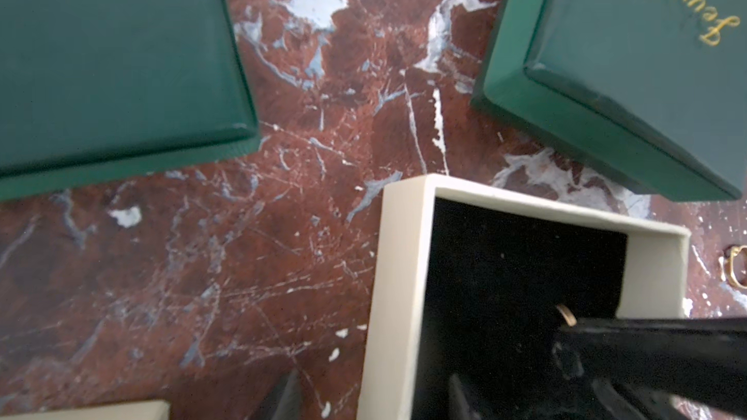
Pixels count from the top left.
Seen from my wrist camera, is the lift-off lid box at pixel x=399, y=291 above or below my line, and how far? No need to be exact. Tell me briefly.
The lift-off lid box at pixel x=399, y=291 is 3 cm up.

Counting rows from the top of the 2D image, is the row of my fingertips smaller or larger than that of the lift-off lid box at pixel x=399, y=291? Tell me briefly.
The row number is larger for the fingertips.

